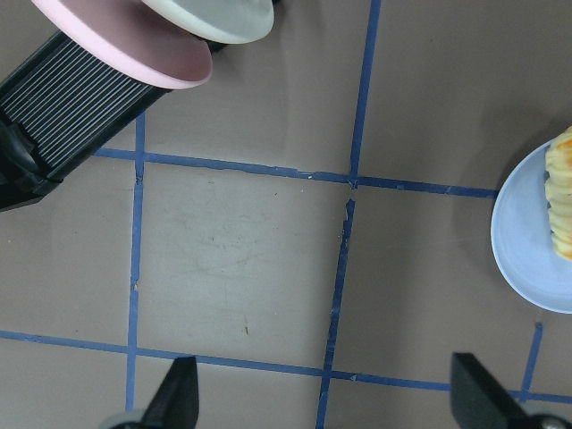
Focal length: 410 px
Query: In this picture, how far from the camera is point (424, 41)? Use cm.
Result: 43.2
Query: How far away does point (428, 58) sit from the point where this was shot? Use cm.
Result: 43.5
Query: Assess if point (542, 74) is at a larger distance from the camera than point (97, 318).
Result: No.
